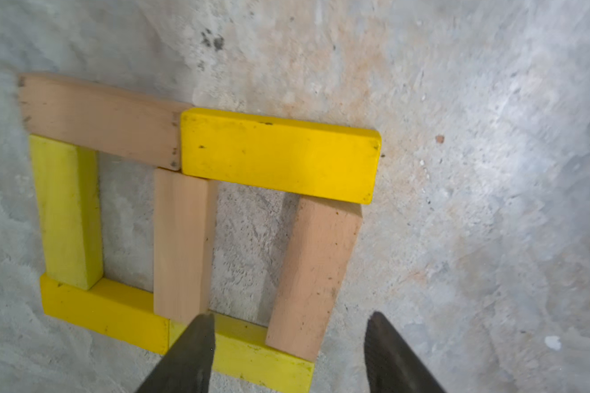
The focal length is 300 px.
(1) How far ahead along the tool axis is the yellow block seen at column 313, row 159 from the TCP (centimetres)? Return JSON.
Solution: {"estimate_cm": 5.1}
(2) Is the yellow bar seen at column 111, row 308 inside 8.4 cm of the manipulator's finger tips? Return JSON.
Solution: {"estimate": false}
